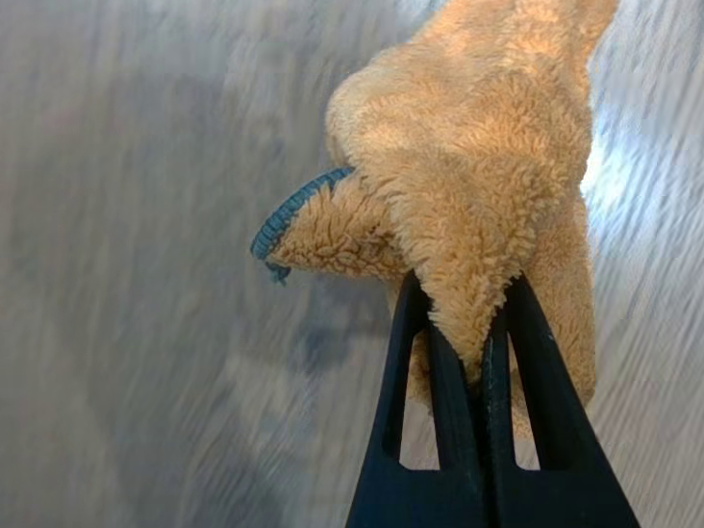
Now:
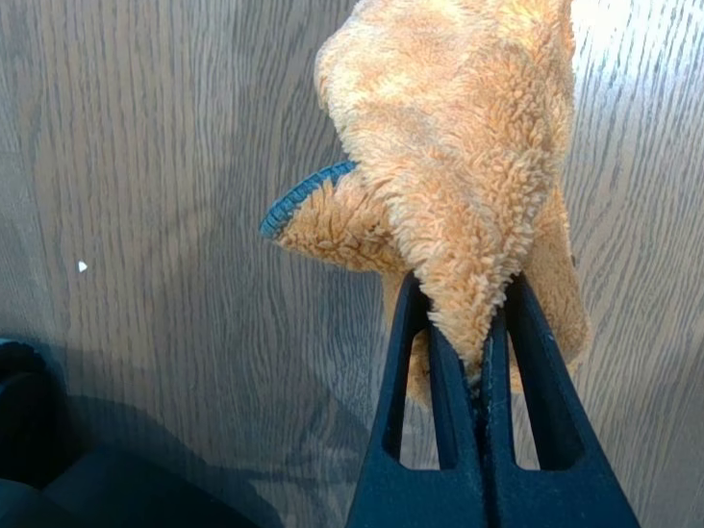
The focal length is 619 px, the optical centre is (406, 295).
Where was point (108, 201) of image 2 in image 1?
[4, 508]
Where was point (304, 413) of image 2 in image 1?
out of view
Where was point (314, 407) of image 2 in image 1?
out of view
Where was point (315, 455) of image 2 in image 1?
out of view
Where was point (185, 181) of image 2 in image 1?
[88, 501]
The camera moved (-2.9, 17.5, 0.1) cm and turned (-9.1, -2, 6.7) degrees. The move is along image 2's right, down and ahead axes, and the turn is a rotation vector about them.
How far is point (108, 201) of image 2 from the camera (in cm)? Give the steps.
In image 1: (4, 508)
Lens distortion: small
Without the rotation = (4, 508) rotated by (9.1, 2, -6.7) degrees = (71, 441)
Parallax in y = 441 - 201 = 240 px
Pixels from centre = 441 - 295 = 146 px
Depth = (focal length · move down - pixels from centre · move ahead) / parallax = (619 · 17.5 - 146 · 0.1) / 240 = (10832.5 - 14.6) / 240 = 10817.9 / 240 = 45.1 cm
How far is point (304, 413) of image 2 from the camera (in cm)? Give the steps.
In image 1: out of view, so can't triangulate
Depth ≈ 51.0 cm
